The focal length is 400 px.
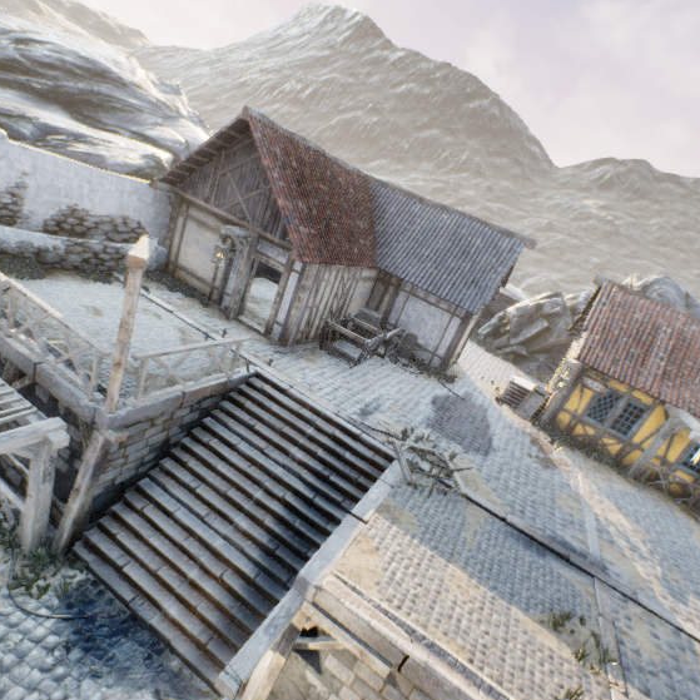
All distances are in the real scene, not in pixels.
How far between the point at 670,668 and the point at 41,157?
17.9 metres

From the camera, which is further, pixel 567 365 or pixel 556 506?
pixel 567 365

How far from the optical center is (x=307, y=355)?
13132mm

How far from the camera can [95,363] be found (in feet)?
23.9

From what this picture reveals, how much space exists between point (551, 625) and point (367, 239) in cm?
1305

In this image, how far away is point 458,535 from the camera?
779 centimetres

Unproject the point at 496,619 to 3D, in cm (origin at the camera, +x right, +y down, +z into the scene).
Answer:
(238, 436, 627)

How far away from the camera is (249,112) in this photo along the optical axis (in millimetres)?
11016

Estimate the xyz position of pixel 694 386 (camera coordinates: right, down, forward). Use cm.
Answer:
(1175, 125, 1304)

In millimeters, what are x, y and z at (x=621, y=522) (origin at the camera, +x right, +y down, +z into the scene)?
(7458, 4740, 10500)

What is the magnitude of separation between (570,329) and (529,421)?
5.49m

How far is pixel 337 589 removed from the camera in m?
5.78

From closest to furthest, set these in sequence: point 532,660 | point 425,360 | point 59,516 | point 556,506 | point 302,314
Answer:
point 532,660 < point 59,516 < point 556,506 < point 302,314 < point 425,360

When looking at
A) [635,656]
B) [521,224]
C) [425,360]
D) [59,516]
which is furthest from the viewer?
[521,224]

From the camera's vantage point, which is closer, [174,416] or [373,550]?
[373,550]

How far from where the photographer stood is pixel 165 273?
1469 centimetres

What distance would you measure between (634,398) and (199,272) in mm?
15659

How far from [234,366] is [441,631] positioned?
695 centimetres

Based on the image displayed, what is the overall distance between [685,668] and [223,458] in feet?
32.1

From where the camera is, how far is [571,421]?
14.5 m

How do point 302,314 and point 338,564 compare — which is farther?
point 302,314

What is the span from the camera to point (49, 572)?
783 cm

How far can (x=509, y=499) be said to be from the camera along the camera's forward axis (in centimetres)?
959
